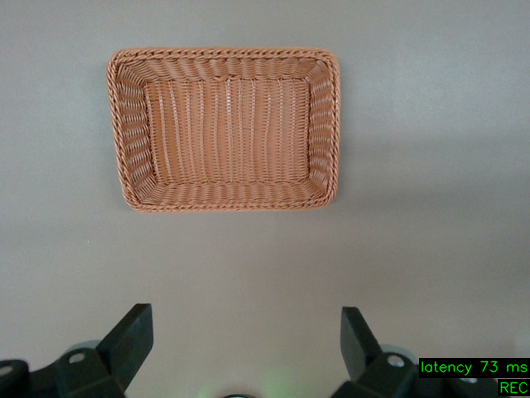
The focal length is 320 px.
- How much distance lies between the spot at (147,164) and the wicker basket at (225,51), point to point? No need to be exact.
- 224 mm
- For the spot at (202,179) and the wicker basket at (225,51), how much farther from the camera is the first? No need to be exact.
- 99 mm
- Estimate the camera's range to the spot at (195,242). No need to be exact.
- 597 mm
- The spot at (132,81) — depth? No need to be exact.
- 497 mm
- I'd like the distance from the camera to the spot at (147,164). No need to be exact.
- 543 mm
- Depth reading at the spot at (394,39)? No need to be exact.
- 530 mm
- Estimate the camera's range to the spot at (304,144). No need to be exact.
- 554 mm
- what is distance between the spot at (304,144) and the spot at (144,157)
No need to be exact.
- 272 mm
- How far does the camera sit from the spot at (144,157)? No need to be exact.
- 535 mm
